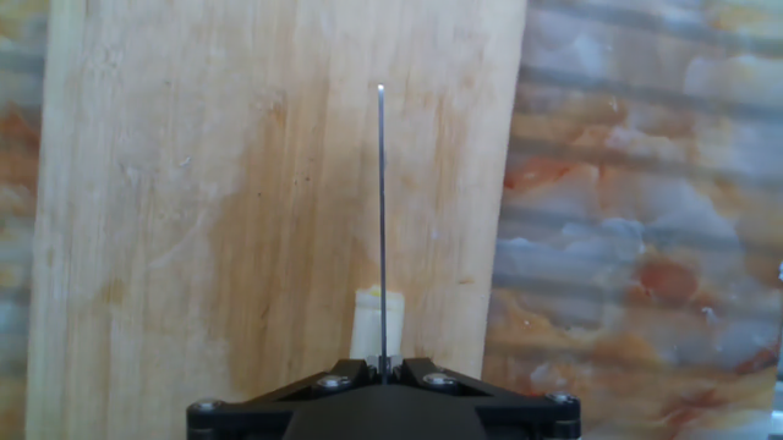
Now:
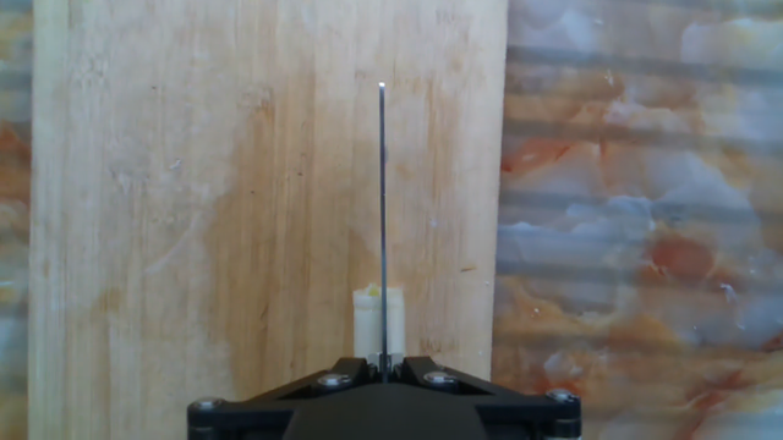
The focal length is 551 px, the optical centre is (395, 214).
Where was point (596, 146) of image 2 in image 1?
[595, 168]
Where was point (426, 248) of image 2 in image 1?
[426, 259]
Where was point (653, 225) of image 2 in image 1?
[643, 248]
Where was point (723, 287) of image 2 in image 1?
[705, 311]
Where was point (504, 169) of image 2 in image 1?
[507, 185]
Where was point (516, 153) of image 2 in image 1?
[519, 170]
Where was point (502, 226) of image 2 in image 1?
[500, 241]
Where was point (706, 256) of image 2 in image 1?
[691, 280]
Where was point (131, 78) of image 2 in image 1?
[145, 73]
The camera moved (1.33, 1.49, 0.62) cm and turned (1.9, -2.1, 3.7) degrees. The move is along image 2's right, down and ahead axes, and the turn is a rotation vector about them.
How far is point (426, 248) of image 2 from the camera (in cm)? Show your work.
Same point in image 1: (426, 259)
Lens distortion: small
With the camera's turn undone = (426, 259) rotated by (-1.9, 2.1, -3.7) degrees = (450, 275)
Parallax in y = 275 − 248 = 27 px
Pixels from centre = 275 − 214 = 61 px
Depth = (focal length × move down − pixels from centre × move ahead) / parallax = (551 × 1.49 − 61 × 0.62) / 27 = (820.99 − 37.82) / 27 = 783.17 / 27 = 29.0 cm
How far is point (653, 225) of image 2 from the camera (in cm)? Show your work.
Same point in image 1: (643, 248)
Lens distortion: small
With the camera's turn undone = (643, 248) rotated by (-1.9, 2.1, -3.7) degrees = (671, 250)
Parallax in y = 250 − 225 = 25 px
Pixels from centre = 250 − 214 = 36 px
Depth = (focal length × move down − pixels from centre × move ahead) / parallax = (551 × 1.49 − 36 × 0.62) / 25 = (820.99 − 22.32) / 25 = 798.67 / 25 = 31.9 cm
